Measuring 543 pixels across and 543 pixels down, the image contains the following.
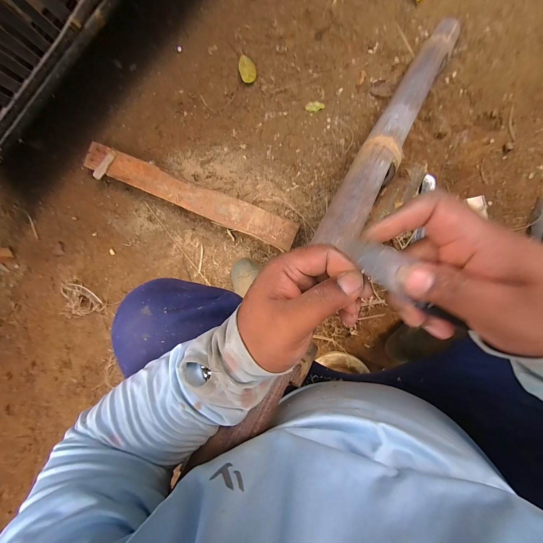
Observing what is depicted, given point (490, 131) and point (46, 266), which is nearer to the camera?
point (490, 131)

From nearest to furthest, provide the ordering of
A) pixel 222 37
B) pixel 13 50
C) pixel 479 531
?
1. pixel 479 531
2. pixel 13 50
3. pixel 222 37

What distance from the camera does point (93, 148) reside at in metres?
0.80

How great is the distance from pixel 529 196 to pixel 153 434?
100.6 centimetres

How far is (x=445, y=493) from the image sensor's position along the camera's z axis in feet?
0.60

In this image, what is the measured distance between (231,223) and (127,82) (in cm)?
60.2

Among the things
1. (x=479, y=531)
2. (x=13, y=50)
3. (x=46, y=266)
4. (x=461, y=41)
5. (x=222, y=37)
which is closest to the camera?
(x=479, y=531)

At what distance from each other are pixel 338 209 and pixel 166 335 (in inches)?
11.97

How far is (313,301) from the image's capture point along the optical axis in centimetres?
16.3

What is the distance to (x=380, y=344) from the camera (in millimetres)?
694

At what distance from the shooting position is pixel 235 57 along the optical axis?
0.76m

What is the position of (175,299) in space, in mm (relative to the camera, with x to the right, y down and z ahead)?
(-121, 35, 311)

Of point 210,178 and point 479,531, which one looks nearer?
point 479,531

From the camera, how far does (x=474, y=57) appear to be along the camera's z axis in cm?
67.2

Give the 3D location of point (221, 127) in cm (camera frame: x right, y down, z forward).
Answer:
(-15.5, -45.0, 76.6)

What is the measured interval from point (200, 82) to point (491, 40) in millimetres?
827

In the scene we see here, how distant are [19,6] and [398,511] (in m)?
1.01

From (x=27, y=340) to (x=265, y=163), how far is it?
1.05 m

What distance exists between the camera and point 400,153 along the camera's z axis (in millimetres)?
443

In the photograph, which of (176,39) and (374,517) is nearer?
(374,517)

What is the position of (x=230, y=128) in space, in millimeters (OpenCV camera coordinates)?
(-127, -441, 759)

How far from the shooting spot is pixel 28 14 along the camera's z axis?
1.729ft

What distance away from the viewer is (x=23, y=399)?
0.92 meters
